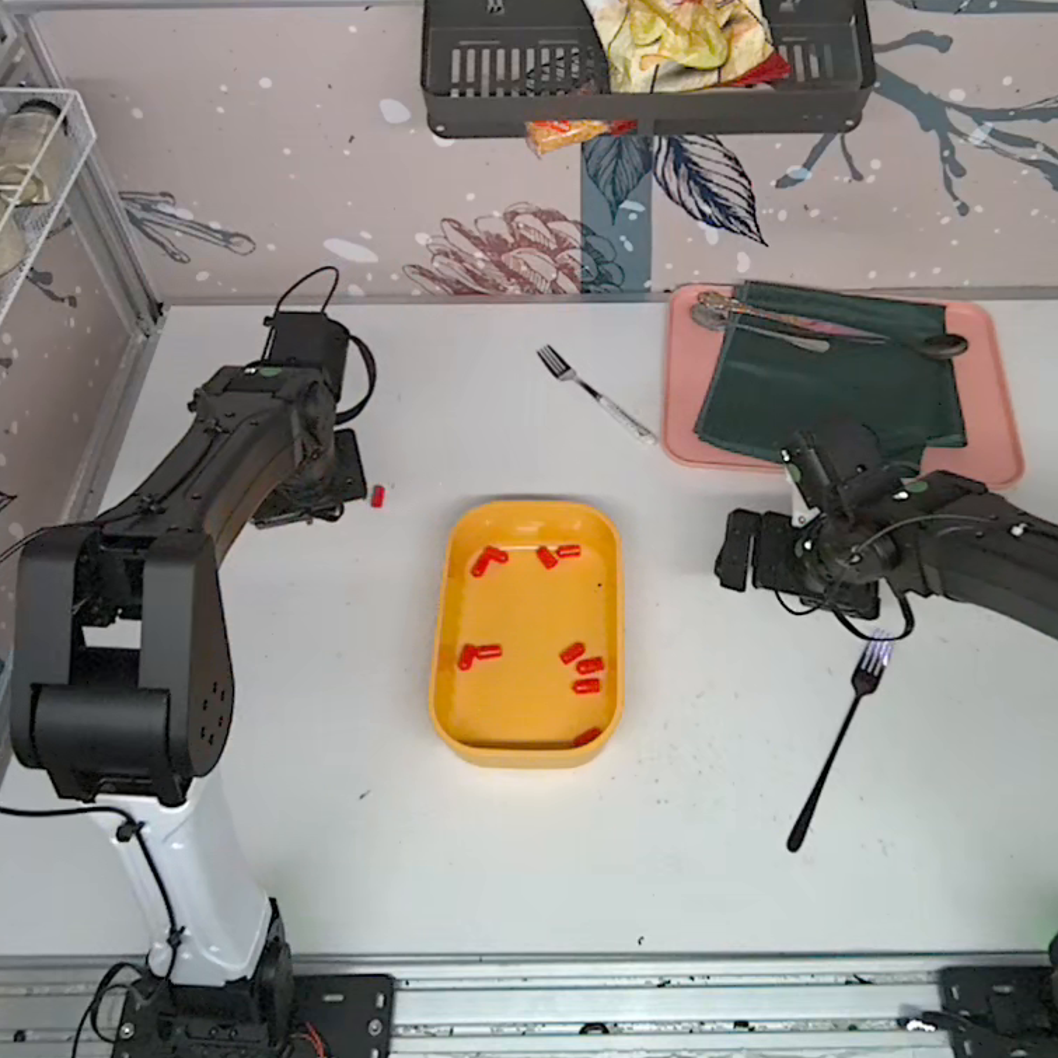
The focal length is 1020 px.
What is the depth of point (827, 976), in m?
0.779
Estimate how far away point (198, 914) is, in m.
0.590
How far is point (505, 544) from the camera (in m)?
1.011
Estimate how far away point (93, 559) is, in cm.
53.1
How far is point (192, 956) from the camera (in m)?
0.616
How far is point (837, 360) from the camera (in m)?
1.169
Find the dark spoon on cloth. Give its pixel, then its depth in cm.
(720, 308), 120.7 cm
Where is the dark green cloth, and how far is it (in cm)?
(767, 393), 114.9 cm
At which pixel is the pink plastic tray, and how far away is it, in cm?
(694, 351), 117.9 cm
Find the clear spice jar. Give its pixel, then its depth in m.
(28, 140), 0.877 m
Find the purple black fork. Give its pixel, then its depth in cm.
(873, 662), 92.8 cm
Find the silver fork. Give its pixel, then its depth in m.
(643, 432), 1.101 m
